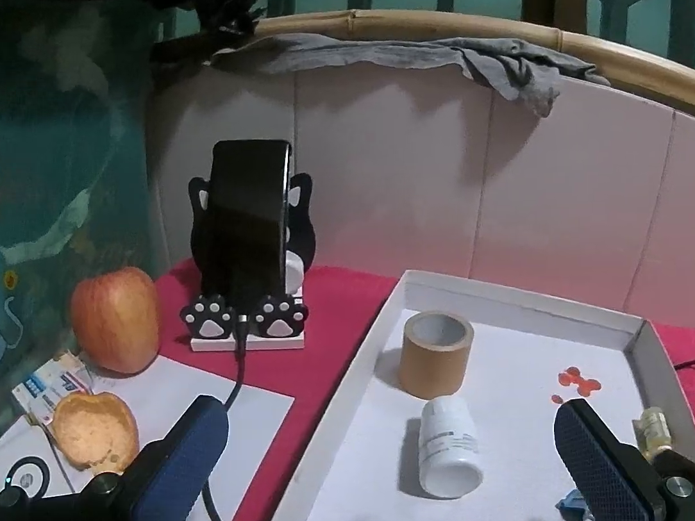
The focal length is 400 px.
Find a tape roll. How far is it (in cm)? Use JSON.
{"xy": [436, 354], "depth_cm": 26.6}
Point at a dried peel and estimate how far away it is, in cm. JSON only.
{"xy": [92, 434], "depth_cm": 20.1}
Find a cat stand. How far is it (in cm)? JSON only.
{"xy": [284, 317], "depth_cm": 31.3}
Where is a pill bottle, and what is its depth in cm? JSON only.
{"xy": [451, 450], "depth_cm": 20.4}
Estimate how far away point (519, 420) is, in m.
0.274
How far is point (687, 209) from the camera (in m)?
0.344
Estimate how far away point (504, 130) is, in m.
0.349
